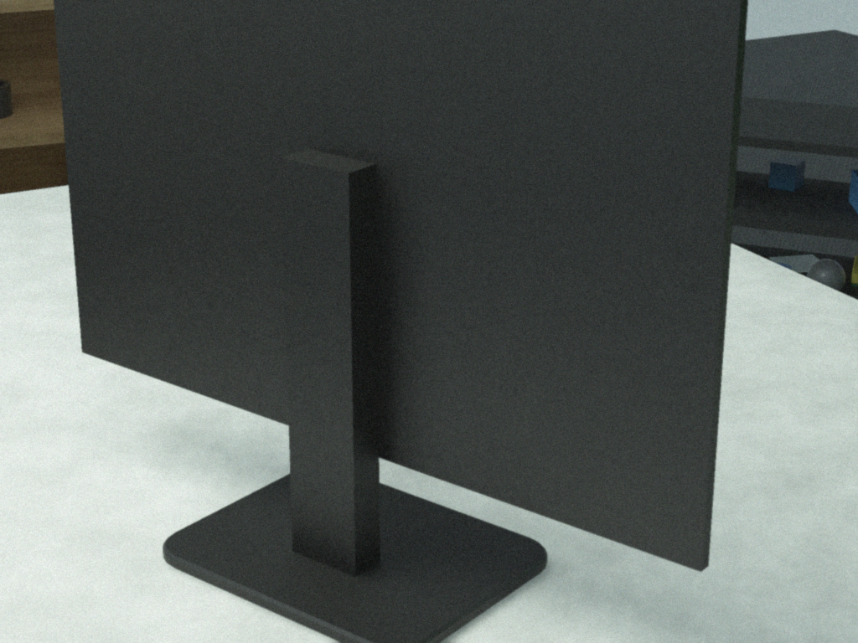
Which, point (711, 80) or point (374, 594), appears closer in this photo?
point (711, 80)

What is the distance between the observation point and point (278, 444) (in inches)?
50.35

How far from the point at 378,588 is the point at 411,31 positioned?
354mm

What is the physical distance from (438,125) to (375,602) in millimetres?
304

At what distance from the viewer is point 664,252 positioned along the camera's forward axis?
88.2 centimetres

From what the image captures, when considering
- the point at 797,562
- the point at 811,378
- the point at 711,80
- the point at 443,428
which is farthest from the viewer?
the point at 811,378

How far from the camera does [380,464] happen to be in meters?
1.246

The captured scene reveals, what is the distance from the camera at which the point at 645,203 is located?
88.1 cm

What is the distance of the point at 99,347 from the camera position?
3.982 ft

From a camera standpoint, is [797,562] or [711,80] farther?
[797,562]

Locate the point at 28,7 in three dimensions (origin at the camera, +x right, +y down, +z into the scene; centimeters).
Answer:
(-59.2, -46.5, 245.2)

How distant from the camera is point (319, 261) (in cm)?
100.8

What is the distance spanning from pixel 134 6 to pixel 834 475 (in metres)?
0.605

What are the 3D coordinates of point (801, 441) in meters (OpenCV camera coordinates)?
(0.288, 0.093, 1.284)

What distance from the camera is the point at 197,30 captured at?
3.462ft

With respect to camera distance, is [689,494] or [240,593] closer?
[689,494]

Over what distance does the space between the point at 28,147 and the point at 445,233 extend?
6.457ft

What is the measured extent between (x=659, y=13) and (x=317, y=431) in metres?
0.361

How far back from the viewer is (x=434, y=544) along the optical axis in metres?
1.110

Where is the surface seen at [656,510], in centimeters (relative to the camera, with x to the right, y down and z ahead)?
(12.8, 10.6, 93.4)

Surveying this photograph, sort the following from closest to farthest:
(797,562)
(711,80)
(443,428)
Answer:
(711,80) → (443,428) → (797,562)

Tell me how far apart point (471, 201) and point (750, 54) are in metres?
6.305

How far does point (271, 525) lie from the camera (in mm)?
1135
